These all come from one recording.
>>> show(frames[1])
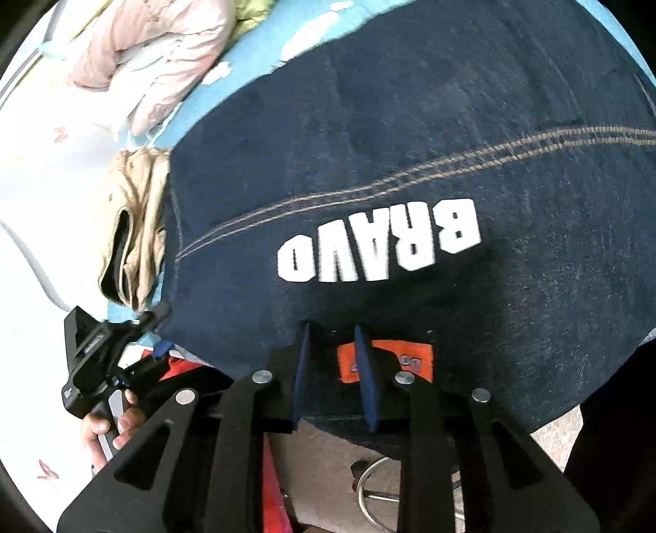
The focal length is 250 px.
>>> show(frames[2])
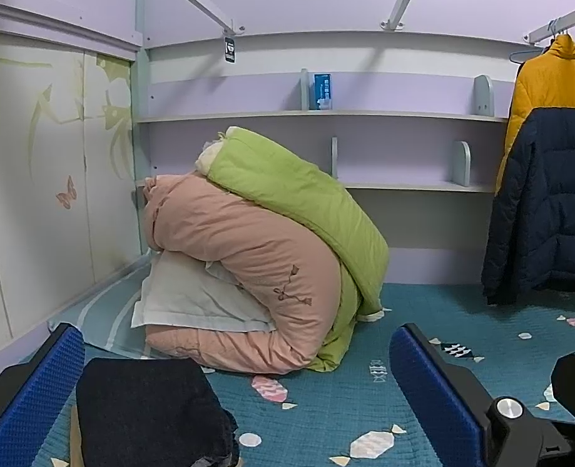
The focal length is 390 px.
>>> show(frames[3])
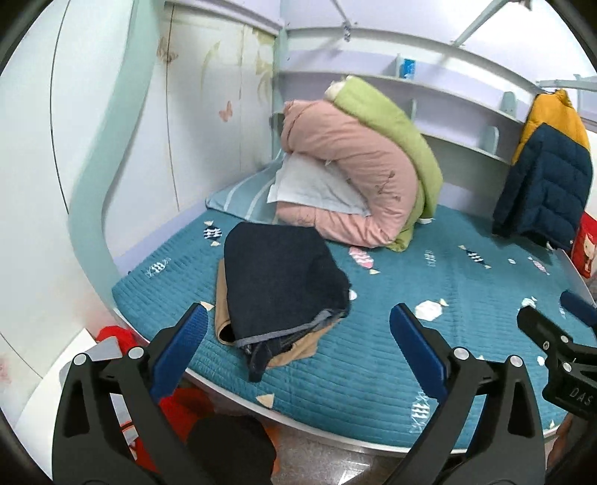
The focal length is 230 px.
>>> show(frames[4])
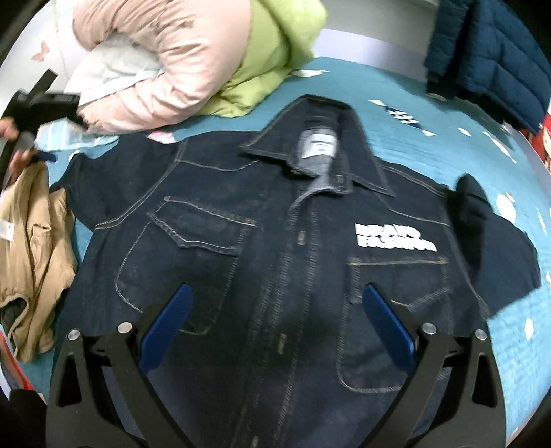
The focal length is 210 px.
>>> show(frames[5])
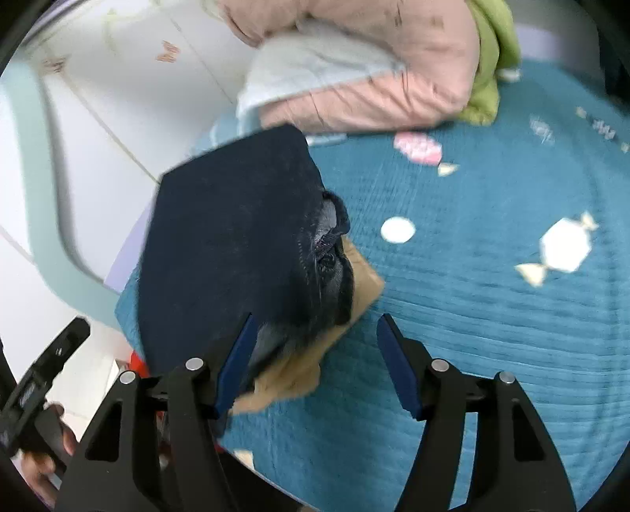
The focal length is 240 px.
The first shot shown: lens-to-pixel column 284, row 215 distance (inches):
5.7
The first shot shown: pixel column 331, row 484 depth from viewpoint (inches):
22.1
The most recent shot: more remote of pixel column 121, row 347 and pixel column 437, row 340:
pixel column 121, row 347
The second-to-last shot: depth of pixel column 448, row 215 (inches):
8.4
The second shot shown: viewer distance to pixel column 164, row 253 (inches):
37.1
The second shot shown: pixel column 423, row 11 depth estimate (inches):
42.7
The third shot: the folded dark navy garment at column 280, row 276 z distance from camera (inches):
17.2
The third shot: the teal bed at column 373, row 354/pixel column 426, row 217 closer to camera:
teal bed at column 373, row 354
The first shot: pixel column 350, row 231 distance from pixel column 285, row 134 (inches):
3.5
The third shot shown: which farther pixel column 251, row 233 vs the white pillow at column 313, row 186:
white pillow at column 313, row 186
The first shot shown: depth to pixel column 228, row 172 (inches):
7.0
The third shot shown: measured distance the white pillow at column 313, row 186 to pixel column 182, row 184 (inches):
17.4
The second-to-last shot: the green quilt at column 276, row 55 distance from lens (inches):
12.9
